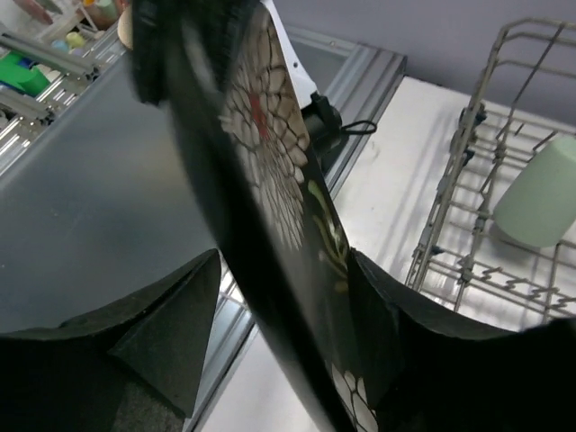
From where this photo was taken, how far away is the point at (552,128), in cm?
About 51.4 cm from the camera.

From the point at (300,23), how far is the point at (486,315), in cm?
Around 59.2 cm.

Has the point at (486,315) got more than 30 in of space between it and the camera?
No.

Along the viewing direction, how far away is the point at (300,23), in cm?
Approximately 67.5 cm.

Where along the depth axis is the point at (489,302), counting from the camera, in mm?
The camera is 422 mm from the point at (489,302).

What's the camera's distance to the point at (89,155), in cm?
Roughly 59.1 cm from the viewpoint.

